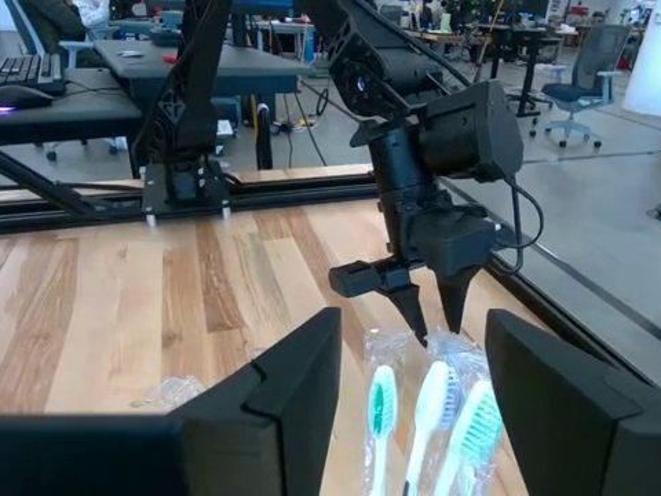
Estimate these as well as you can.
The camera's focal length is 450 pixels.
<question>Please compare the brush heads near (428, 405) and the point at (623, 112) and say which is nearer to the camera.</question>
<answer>The brush heads near (428, 405)</answer>
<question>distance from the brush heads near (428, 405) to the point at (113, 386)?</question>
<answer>320 mm</answer>
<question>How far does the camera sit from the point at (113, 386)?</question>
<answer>410 mm</answer>
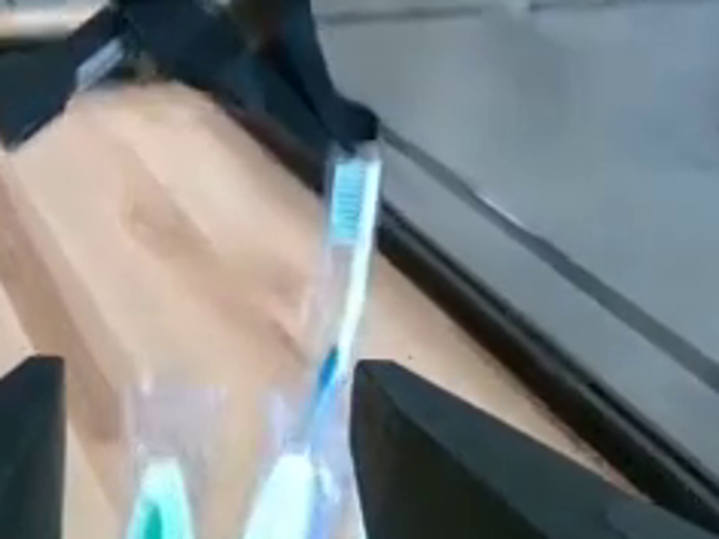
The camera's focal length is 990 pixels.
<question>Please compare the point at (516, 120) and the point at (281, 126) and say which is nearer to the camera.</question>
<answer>The point at (281, 126)</answer>
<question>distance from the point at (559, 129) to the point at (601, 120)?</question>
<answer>185 mm</answer>
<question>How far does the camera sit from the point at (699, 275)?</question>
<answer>2624 mm</answer>
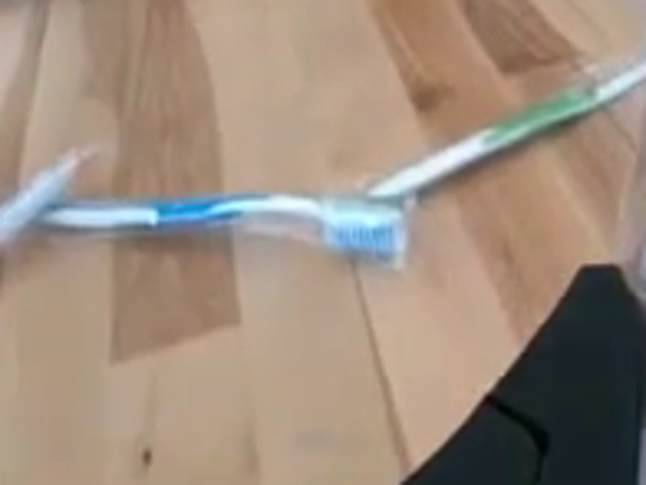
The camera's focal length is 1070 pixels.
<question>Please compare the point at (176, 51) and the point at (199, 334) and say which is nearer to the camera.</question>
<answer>The point at (199, 334)</answer>
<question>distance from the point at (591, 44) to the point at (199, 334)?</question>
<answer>230 mm</answer>
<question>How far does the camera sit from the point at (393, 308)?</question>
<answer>384 mm</answer>
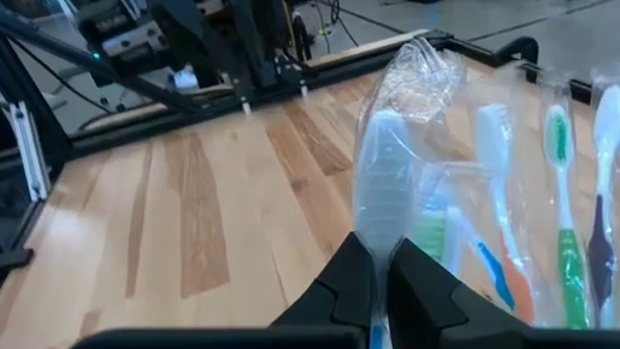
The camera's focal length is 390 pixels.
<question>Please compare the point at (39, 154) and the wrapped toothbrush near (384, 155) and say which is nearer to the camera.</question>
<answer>The wrapped toothbrush near (384, 155)</answer>
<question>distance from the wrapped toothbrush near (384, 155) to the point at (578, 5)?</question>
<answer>4551 mm</answer>
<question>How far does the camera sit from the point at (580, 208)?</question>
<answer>343 mm</answer>
